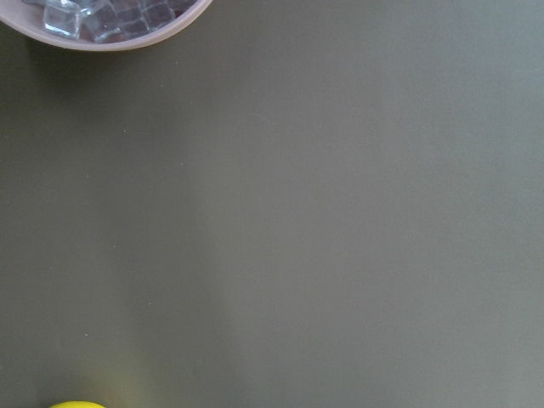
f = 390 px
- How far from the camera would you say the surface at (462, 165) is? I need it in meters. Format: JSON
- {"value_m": 0.362}
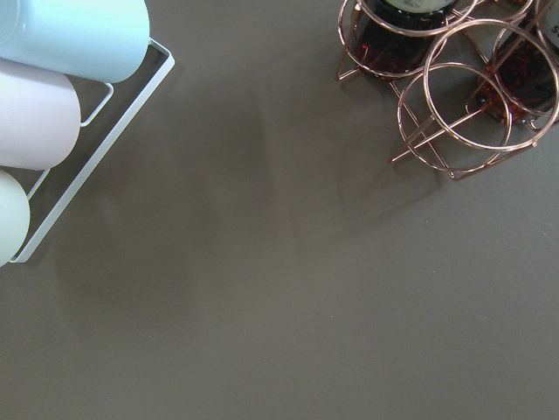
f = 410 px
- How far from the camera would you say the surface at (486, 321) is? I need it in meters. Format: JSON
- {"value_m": 0.351}
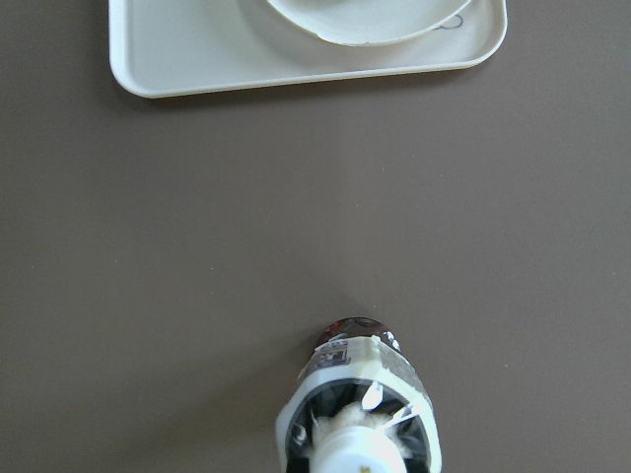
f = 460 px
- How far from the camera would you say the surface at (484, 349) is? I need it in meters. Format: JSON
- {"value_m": 0.327}
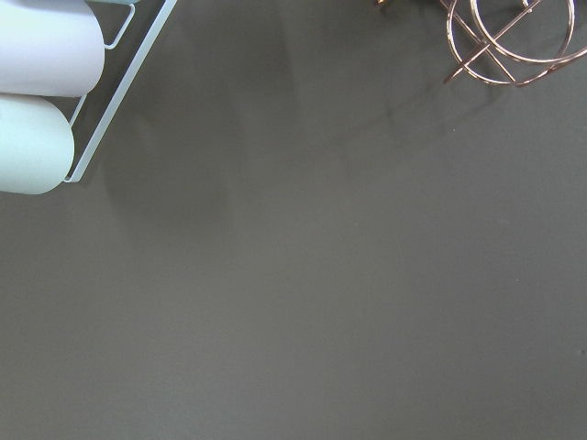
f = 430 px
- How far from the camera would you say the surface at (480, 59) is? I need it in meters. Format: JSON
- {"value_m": 0.365}
